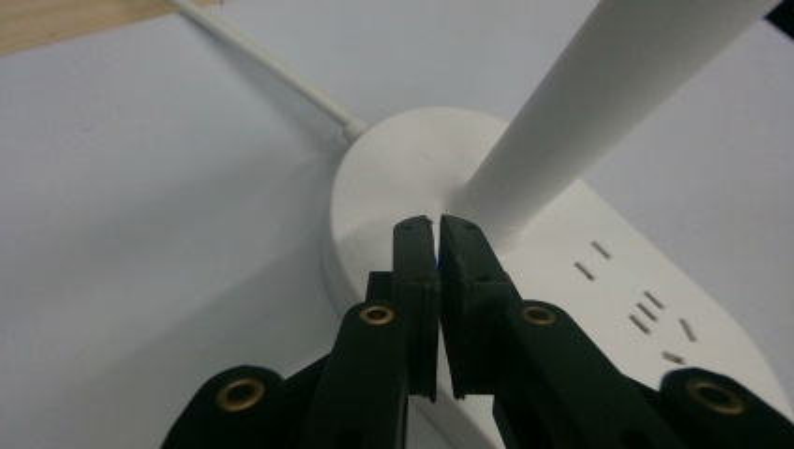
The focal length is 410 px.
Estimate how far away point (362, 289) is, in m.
0.117
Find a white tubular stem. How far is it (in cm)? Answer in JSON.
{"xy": [643, 43], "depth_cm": 6.8}
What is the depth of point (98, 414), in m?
0.113
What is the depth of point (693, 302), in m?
0.144
